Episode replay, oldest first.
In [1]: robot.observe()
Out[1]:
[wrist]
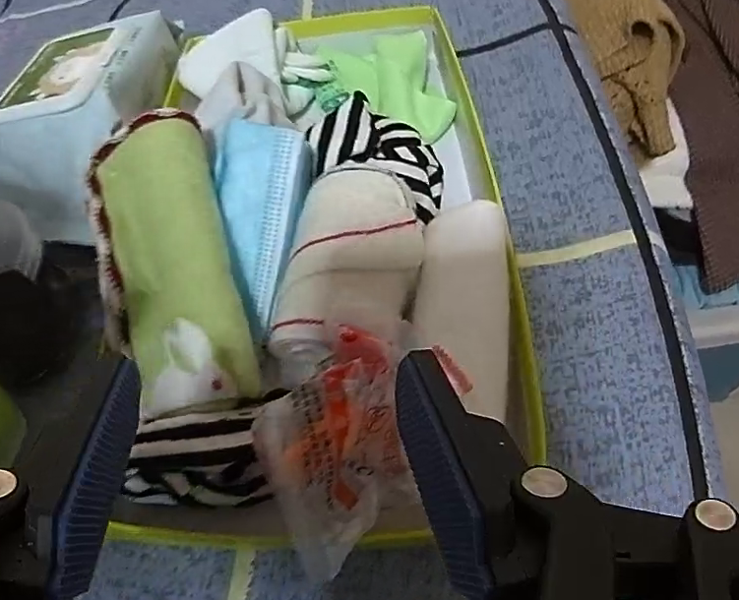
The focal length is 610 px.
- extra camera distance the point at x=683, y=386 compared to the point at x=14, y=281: 8.7cm
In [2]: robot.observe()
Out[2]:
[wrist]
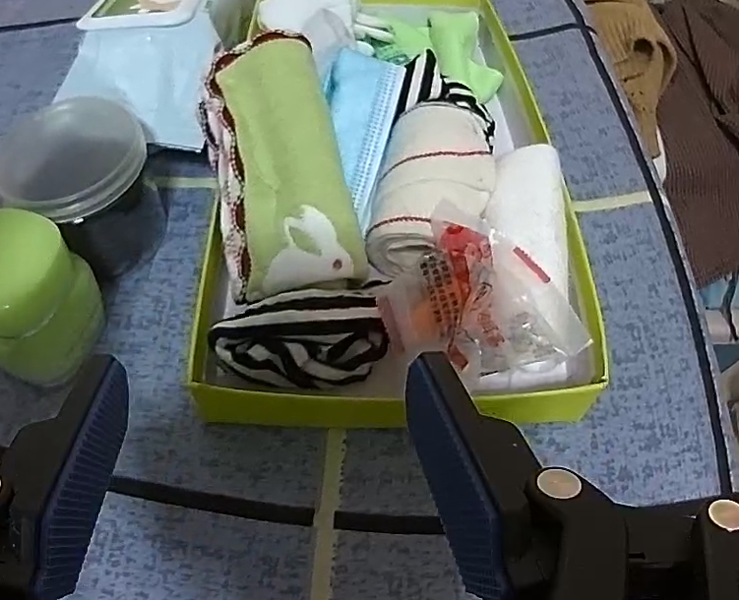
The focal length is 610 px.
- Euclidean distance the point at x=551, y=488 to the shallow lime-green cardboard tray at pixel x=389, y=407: 13.0cm
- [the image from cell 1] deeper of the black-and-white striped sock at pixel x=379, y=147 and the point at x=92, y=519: the black-and-white striped sock at pixel x=379, y=147
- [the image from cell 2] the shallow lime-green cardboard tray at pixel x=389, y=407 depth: 21.1cm
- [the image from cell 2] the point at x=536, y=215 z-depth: 24.3cm
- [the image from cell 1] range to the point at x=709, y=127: 57.0cm
